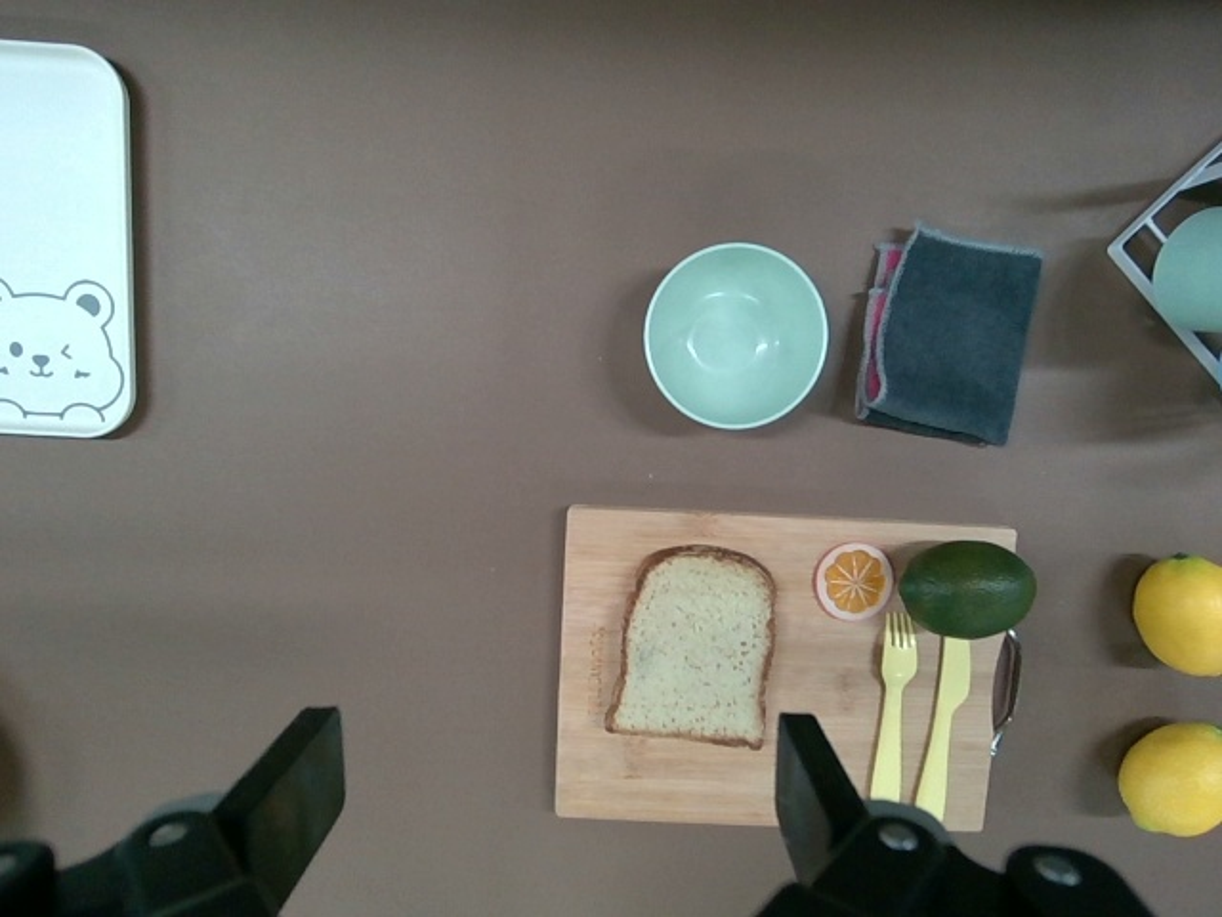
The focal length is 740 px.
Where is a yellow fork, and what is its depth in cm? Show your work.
Pixel: (898, 669)
Opposite edges: (887, 799), (903, 613)
Apparent span = √((903 - 887)² + (799 - 613)²) = 187 px
Actual span ≈ 14.4 cm
Depth = focal length · actual span / apparent span = 740 · 14.4 / 187 = 57.0 cm
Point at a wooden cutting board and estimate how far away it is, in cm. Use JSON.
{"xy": [631, 778], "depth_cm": 55.5}
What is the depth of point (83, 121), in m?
0.511
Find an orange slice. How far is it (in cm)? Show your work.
Pixel: (854, 577)
Opposite edges: (814, 581), (892, 581)
Apparent span = 892 - 814 = 78 px
Actual span ≈ 5.7 cm
Depth = focal length · actual span / apparent span = 740 · 5.7 / 78 = 54.1 cm
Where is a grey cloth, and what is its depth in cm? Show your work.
Pixel: (951, 300)
Opposite edges: (865, 319), (1025, 350)
Apparent span = √((1025 - 865)² + (350 - 319)²) = 163 px
Actual span ≈ 11.6 cm
Depth = focal length · actual span / apparent span = 740 · 11.6 / 163 = 52.7 cm
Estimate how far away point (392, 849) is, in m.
0.573
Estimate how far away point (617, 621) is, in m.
0.541
